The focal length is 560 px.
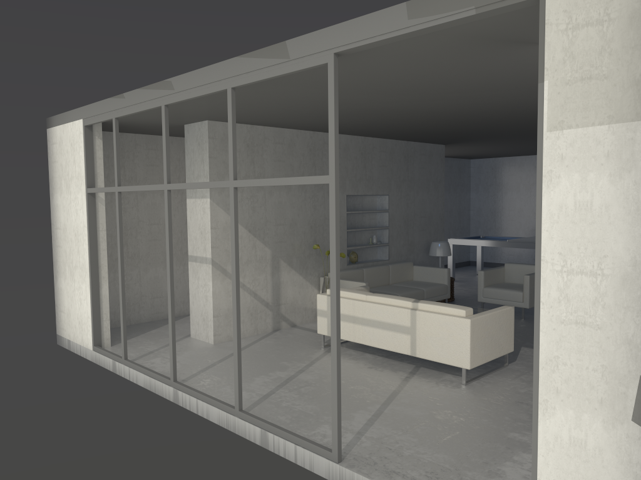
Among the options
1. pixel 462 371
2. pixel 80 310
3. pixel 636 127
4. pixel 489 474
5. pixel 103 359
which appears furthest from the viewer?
pixel 80 310

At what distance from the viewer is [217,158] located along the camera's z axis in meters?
6.19

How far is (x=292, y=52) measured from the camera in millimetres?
3472

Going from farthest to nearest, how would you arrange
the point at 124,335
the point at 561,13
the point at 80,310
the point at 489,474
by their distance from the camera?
the point at 80,310
the point at 124,335
the point at 489,474
the point at 561,13

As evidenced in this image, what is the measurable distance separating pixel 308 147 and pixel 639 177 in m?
5.30

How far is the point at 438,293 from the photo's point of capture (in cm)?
786

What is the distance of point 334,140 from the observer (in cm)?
326

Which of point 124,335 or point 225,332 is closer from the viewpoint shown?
point 124,335

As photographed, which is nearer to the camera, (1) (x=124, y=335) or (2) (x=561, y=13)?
(2) (x=561, y=13)

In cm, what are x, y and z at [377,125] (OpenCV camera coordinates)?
(69, -138, 667)

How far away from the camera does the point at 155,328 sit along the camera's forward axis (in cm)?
708

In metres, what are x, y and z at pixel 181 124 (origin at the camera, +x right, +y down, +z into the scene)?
(-1.59, -1.33, 6.35)

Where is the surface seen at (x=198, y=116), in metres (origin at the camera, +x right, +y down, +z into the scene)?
(-1.27, -1.29, 5.80)

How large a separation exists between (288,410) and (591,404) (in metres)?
2.49

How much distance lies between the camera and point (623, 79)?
84.1 inches

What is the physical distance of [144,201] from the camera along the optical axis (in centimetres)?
735

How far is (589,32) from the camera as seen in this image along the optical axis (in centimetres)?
221

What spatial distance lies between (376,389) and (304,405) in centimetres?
70

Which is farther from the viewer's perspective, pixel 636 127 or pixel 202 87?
pixel 202 87

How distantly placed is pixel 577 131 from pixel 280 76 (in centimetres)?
198

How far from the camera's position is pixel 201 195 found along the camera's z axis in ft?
20.5

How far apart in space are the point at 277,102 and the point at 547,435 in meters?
3.59

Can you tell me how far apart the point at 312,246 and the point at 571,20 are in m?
5.23
